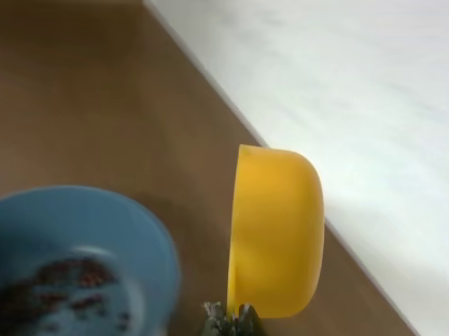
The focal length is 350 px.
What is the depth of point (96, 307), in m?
0.290
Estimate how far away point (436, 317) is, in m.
0.370
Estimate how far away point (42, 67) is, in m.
0.592
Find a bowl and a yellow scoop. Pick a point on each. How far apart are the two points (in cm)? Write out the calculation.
Bowl: at (46, 225), depth ≈ 29.8 cm
Yellow scoop: at (278, 226), depth ≈ 10.9 cm
Gap in the image plane ≈ 17.6 cm
Depth gap = 29.8 - 10.9 = 18.9 cm
Straight-line distance = √(gap in the image plane² + depth gap²) = √(17.6² + 18.9²) = 25.8 cm
